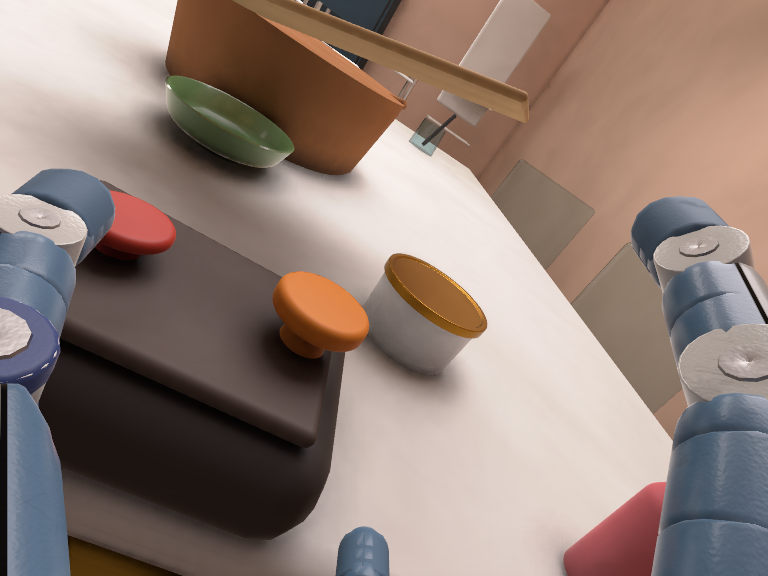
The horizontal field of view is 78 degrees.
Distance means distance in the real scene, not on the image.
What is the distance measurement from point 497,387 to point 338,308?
33.2cm

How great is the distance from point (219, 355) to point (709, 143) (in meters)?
2.225

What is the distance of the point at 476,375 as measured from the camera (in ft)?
1.682

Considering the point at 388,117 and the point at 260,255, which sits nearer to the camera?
the point at 260,255

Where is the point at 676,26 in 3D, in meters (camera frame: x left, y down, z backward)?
(-1.570, -1.404, -2.535)

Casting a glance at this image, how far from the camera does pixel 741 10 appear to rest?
2.110 meters

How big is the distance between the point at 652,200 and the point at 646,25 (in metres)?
1.551

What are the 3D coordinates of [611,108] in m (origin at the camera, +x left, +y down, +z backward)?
(-1.307, -1.031, -2.713)

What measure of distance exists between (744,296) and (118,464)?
20.8 centimetres

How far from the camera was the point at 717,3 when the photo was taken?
2.304 meters

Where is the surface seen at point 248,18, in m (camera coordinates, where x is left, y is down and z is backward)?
(0.179, -0.357, -0.625)

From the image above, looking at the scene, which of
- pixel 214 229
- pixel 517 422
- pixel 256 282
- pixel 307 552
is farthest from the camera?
pixel 517 422

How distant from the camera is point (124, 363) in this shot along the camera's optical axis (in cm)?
18.3

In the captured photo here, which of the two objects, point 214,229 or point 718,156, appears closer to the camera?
point 214,229

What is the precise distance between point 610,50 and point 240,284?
3.625 m

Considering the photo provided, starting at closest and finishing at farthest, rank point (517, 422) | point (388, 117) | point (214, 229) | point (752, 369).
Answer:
point (752, 369)
point (214, 229)
point (517, 422)
point (388, 117)

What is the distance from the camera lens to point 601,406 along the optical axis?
0.663m

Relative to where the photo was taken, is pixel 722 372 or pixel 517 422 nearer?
pixel 722 372

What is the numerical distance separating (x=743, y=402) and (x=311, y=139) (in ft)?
2.374

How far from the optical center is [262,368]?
21.7cm

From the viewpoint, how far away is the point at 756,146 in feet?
5.419

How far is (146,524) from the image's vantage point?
214mm

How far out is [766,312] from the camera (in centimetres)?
7.4
